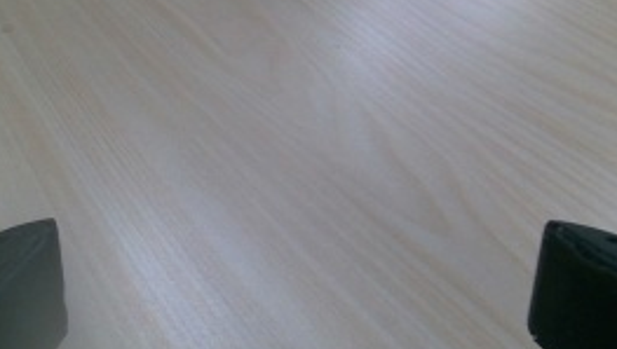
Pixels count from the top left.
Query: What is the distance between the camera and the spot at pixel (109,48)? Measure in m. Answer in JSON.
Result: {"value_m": 0.237}
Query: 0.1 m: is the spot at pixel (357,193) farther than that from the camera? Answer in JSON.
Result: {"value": true}
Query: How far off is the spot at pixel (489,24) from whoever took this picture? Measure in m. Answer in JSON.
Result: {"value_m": 0.286}
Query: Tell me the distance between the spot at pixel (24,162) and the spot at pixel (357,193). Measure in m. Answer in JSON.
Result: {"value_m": 0.129}
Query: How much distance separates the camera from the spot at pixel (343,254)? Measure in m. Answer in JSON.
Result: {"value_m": 0.179}
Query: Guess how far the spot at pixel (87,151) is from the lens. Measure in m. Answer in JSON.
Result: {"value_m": 0.194}
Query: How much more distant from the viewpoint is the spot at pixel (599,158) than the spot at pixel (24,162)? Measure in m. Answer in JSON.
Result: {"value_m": 0.041}
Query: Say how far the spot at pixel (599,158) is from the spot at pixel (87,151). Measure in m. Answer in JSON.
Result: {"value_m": 0.210}
